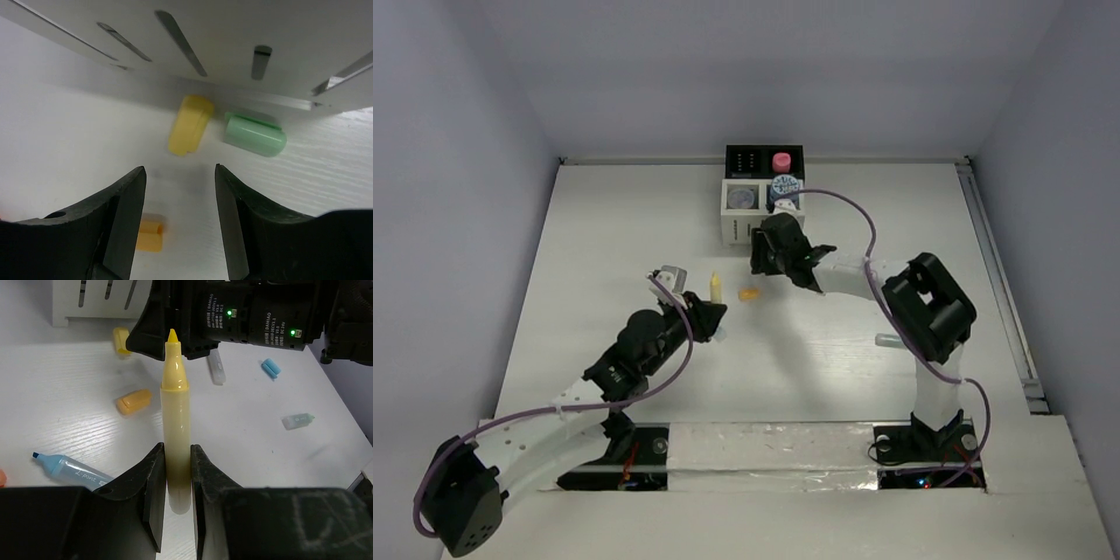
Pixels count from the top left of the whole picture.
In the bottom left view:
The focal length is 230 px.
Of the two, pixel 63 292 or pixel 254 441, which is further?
pixel 254 441

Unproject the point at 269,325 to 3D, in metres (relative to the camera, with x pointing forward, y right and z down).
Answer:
(0.193, 0.069, -0.083)

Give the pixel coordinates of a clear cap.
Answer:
[216,367]

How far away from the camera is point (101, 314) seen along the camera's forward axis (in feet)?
1.022

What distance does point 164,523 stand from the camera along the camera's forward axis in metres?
0.091

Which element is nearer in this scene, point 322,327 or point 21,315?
point 322,327

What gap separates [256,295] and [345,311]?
6.9 centimetres

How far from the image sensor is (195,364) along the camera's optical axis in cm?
39.8

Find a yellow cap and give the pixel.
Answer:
(121,340)

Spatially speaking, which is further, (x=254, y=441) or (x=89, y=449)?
(x=254, y=441)

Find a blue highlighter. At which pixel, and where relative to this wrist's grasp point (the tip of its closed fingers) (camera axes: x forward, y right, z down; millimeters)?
(70,468), offset (82, -114, 30)

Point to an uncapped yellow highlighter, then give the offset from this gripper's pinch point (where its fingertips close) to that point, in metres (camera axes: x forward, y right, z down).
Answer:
(175,420), offset (-0.041, 0.000, -0.018)

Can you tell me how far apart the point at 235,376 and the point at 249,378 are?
3.6cm

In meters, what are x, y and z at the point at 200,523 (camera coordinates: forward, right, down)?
(0.031, 0.002, 0.014)

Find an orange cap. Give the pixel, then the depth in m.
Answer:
(133, 401), 0.293 m

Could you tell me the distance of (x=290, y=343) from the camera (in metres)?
0.195

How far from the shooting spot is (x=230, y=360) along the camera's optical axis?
0.451m

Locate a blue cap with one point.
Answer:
(270,367)

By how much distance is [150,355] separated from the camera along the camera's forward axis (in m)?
0.267

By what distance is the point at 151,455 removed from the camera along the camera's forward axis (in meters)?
0.116

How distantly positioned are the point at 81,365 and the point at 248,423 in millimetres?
277

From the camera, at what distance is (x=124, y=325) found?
355mm

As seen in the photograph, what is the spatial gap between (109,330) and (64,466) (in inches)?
8.36
